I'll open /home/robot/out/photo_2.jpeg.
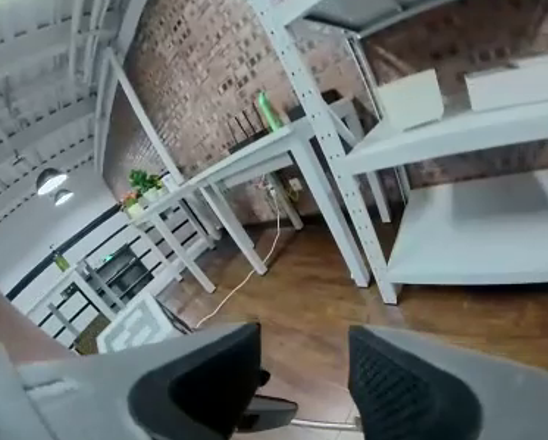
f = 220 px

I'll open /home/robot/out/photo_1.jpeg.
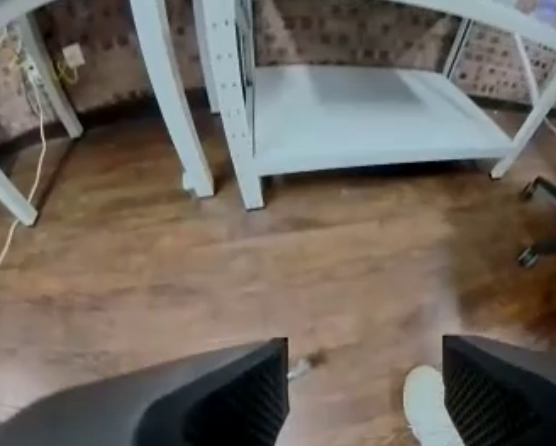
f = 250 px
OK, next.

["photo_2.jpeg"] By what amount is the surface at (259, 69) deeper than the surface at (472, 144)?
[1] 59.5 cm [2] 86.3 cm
2

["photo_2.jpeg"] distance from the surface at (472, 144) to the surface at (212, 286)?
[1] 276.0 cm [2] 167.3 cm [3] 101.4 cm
2

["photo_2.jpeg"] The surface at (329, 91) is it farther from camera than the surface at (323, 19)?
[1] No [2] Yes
2

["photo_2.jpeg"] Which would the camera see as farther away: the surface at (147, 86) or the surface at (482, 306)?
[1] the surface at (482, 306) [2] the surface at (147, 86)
2

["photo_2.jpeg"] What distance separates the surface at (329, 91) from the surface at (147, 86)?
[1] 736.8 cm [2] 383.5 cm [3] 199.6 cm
3

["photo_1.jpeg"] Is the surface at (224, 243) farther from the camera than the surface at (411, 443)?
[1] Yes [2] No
1

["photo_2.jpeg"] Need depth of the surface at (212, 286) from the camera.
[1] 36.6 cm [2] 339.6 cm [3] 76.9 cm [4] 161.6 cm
4

